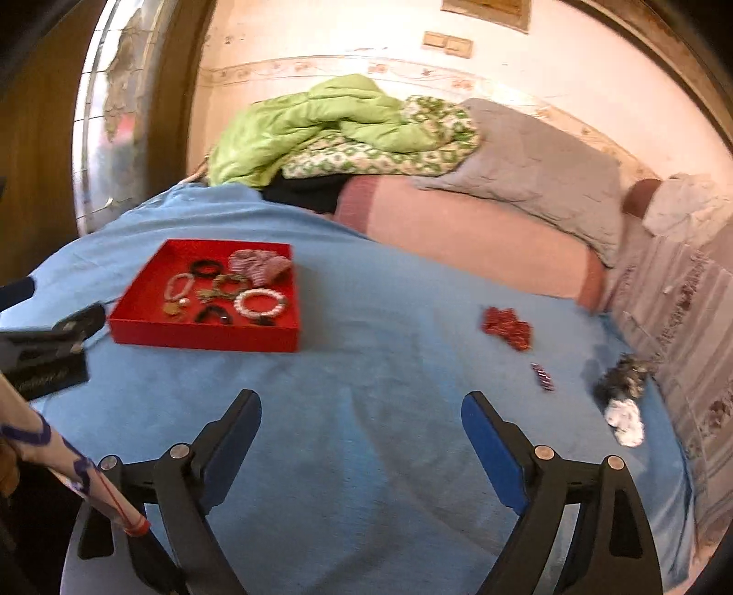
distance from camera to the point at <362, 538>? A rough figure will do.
It's roughly 6 in from the lens.
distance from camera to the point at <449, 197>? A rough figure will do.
It's roughly 26 in from the lens.
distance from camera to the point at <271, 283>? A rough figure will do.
It's roughly 16 in from the lens.
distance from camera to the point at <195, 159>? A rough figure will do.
It's roughly 40 in from the lens.
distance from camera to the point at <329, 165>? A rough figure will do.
It's roughly 27 in from the lens.
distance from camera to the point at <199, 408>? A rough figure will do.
It's roughly 9 in from the lens.
